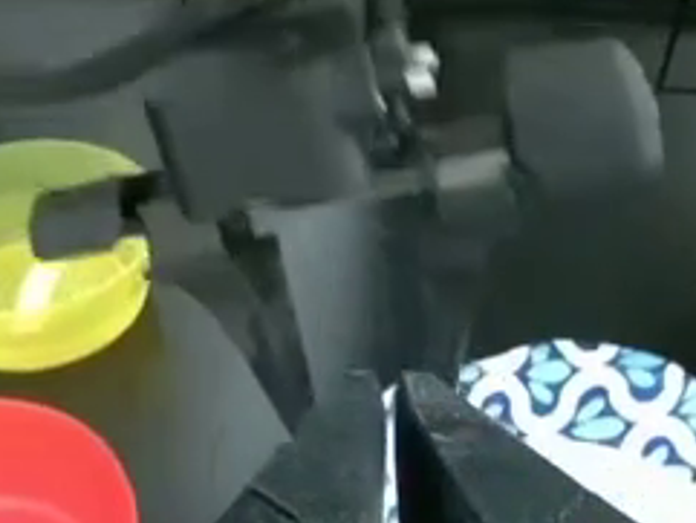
- What's the camera depth reading for the surface at (628, 111) (m)? Round it. Answer in a sentence.
- It's about 0.23m away.
- For the surface at (535, 379) and the surface at (550, 515), which is farther from the camera? Answer in a sentence.
- It's the surface at (535, 379).
- the surface at (532, 472) further than 0.16m from cam
- no
- Let me know the depth of the surface at (365, 408). Use m. Round it. Tell me briefly.
- Approximately 0.09m.
- Order the surface at (483, 102) and the surface at (518, 140) by distance to the camera: which is closest? Answer in a sentence.
- The surface at (518, 140) is the nearer one.
- Distance, the surface at (483, 102) to the surface at (518, 140) (m)? Round it. Tell me briefly.
- Somewhere around 0.35m.
- Compute the norm of the vector from the surface at (628, 111) to the surface at (550, 515). Use m. Round it. Answer in a sentence.
- The distance is about 0.18m.
